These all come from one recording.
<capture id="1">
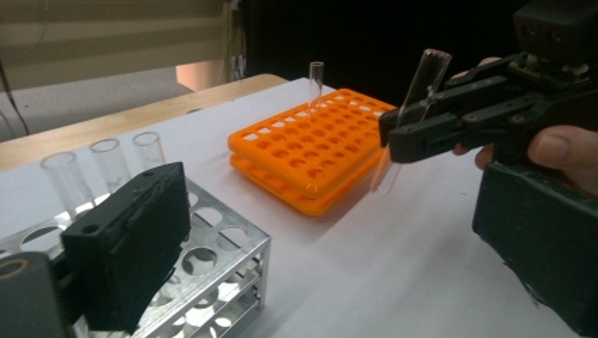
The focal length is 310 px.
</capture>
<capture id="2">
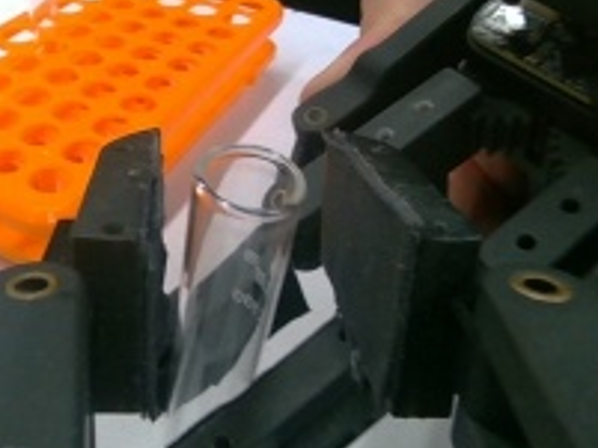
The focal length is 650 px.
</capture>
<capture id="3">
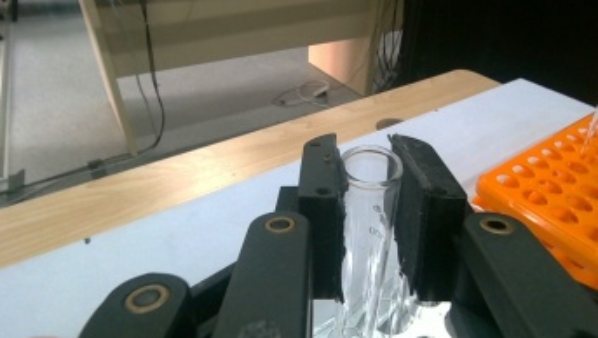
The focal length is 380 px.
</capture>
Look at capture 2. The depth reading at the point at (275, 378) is eleven centimetres.
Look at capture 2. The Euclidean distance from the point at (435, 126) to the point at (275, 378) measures six centimetres.
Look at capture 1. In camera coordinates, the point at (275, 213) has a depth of thirty-one centimetres.
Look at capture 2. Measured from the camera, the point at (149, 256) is eight centimetres away.
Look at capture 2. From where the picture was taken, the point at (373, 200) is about nine centimetres away.
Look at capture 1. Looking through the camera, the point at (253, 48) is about one hundred forty-three centimetres away.
